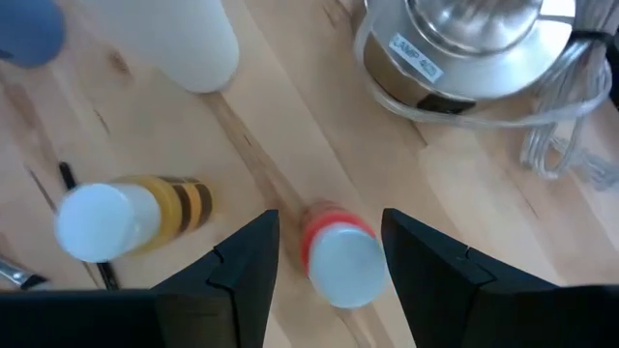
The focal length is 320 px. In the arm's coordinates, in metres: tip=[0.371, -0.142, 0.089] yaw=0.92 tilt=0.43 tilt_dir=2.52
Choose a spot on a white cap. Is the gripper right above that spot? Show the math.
White cap: at (340, 261)
Spot straight below the gripper: (338, 225)
Offset right in the picture ~ 0.000 m
Offset up in the picture ~ -0.012 m
Picture right, in the arm's axes = (cos(yaw), sin(yaw)) = (cos(0.92), sin(0.92)) = (0.606, 0.796)
Picture up, in the arm's axes = (-sin(yaw), cos(yaw)) = (-0.796, 0.606)
Move = offset right * picture right + offset up * picture up = 0.000 * (0.606, 0.796) + (-0.012) * (-0.796, 0.606) = (0.010, -0.007) m
New position = tip + move = (0.371, -0.142) + (0.010, -0.007) = (0.381, -0.149) m
Length of the move = sqrt(0.010**2 + (-0.007)**2) = 0.012 m
Lined up (within 0.02 m)? 0.012 < 0.02, so yes
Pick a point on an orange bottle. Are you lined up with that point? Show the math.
Orange bottle: at (107, 221)
Spot straight below the gripper: (338, 225)
Offset right in the picture ~ -0.078 m
Offset up in the picture ~ 0.001 m
Picture right, in the arm's axes = (cos(yaw), sin(yaw)) = (cos(0.92), sin(0.92)) = (0.606, 0.796)
Picture up, in the arm's axes = (-sin(yaw), cos(yaw)) = (-0.796, 0.606)
Move = offset right * picture right + offset up * picture up = -0.078 * (0.606, 0.796) + 0.001 * (-0.796, 0.606) = (-0.048, -0.061) m
New position = tip + move = (0.371, -0.142) + (-0.048, -0.061) = (0.323, -0.203) m
Length of the move = sqrt((-0.048)**2 + (-0.061)**2) = 0.078 m
Lined up (within 0.02 m)? 0.078 >= 0.02, so no
